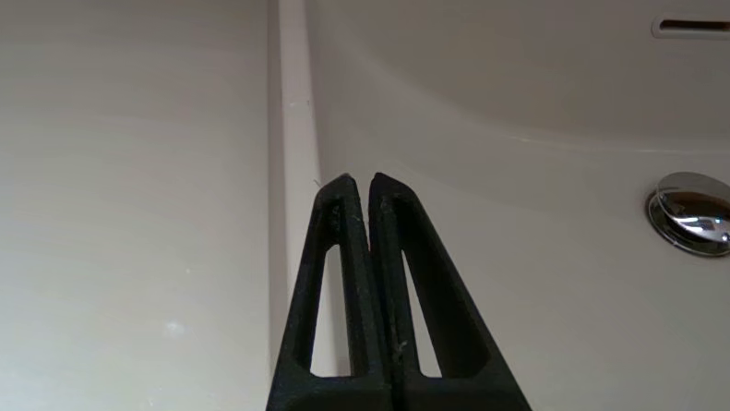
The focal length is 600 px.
Measure how far the point at [663, 170] and the point at [352, 83] are from each other.
A. 9.8 centimetres
B. 16.0 centimetres
C. 26.2 centimetres
C
Please tell me the depth of the point at [645, 87] as seen from the camera.
A. 49.0 centimetres
B. 414.7 centimetres
C. 203.5 centimetres
D. 99.8 centimetres
A
Report the depth value at the point at [418, 46].
A. 45.2 centimetres
B. 11.0 centimetres
C. 91.5 centimetres
D. 22.3 centimetres
A
What depth does the camera see the point at [663, 170] at?
A. 107.8 centimetres
B. 50.3 centimetres
C. 23.4 centimetres
D. 10.9 centimetres
B
how far past the point at [17, 152] is the point at [472, 79], depth-wise
A. 46.8 centimetres
B. 25.5 centimetres
C. 85.9 centimetres
D. 13.9 centimetres
D
